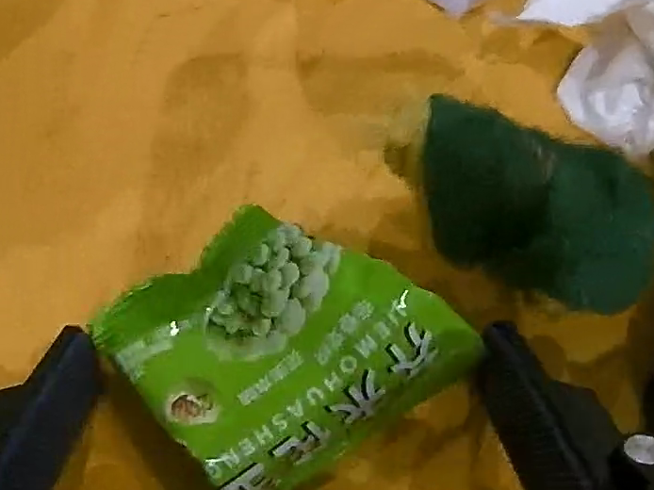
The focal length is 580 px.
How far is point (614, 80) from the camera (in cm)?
15.5
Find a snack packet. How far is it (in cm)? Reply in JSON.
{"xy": [283, 367], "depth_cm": 10.1}
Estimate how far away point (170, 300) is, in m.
0.111
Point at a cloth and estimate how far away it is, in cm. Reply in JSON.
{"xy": [536, 216], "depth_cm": 11.0}
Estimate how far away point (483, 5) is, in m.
0.195
